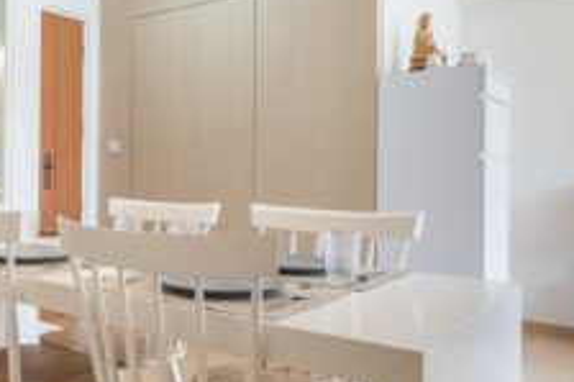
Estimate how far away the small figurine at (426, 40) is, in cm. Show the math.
Edges: (423, 12), (423, 70)
Real size ~ 30.5 cm
Size in the image = 70 - 12 = 58 px
Focal length ~ 590 px
Depth = focal length * real size / size in the image = 590 * 30.5 / 58 = 310.3 cm
